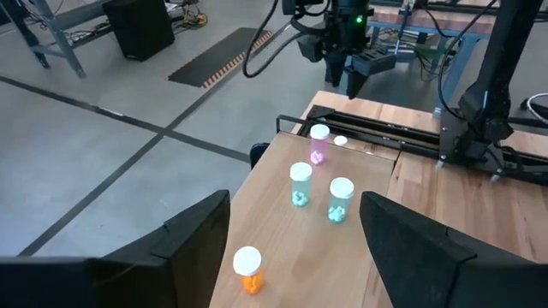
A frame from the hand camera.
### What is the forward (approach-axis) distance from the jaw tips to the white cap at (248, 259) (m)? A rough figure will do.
0.12 metres.

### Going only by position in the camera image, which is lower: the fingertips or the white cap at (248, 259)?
The white cap at (248, 259).

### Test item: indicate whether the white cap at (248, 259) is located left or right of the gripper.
Left.

